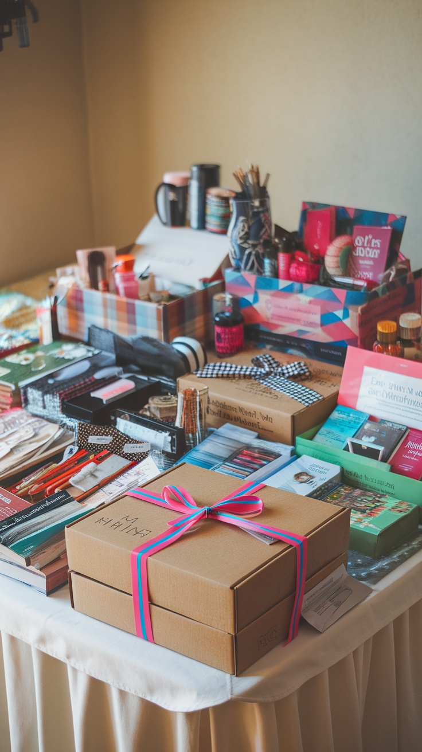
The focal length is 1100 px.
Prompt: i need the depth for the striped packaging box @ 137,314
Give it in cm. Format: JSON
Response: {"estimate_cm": 183.6}

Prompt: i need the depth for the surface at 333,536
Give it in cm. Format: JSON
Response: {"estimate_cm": 130.5}

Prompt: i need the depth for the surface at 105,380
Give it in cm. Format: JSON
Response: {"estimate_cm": 172.9}

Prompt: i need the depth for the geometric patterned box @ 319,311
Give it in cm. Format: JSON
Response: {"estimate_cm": 174.4}

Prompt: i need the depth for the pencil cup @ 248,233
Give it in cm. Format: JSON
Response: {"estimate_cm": 183.2}

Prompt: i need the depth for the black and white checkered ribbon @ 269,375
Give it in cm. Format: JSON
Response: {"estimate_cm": 170.3}

